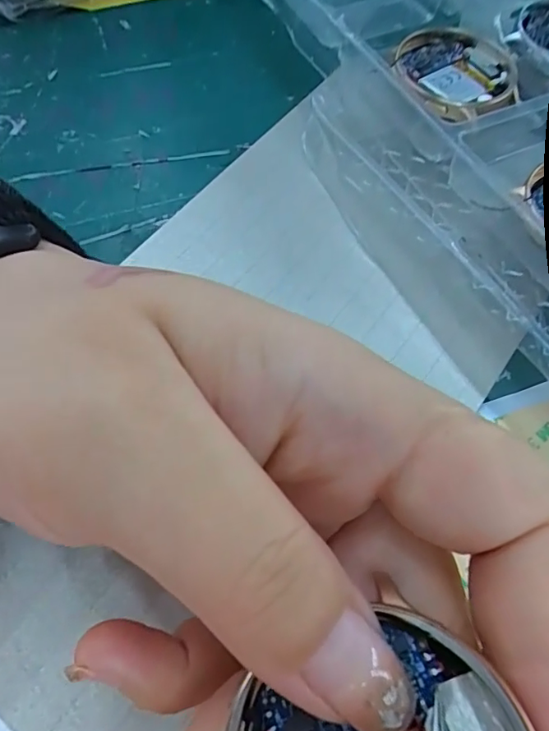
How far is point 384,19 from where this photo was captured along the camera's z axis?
205 millimetres

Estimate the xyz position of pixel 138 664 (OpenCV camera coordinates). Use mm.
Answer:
(-24, 54, 92)

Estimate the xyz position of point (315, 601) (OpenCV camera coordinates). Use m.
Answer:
(0.005, 0.031, 0.067)

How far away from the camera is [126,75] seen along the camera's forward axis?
0.24m

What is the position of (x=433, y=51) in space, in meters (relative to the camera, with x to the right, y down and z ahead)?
(0.061, -0.121, 0.197)

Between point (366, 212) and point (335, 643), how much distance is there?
0.546ft

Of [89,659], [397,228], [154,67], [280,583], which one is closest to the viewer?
[280,583]

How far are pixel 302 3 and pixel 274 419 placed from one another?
192mm

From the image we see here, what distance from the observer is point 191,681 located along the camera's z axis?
0.09m

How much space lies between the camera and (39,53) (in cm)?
24.6

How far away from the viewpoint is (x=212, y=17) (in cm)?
25.5

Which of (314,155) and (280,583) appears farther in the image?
(314,155)

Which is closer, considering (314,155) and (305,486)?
(305,486)

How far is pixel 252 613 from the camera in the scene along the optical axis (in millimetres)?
63

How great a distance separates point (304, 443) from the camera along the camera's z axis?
77 mm

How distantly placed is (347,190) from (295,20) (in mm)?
75

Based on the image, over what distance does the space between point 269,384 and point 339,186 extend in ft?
0.49

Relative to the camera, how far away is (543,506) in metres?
0.07

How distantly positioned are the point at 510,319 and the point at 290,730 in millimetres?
136

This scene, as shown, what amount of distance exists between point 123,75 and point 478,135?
163 millimetres

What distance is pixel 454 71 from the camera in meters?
0.19

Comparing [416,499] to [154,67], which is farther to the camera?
[154,67]

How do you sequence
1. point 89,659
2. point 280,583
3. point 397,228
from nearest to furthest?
point 280,583 < point 89,659 < point 397,228
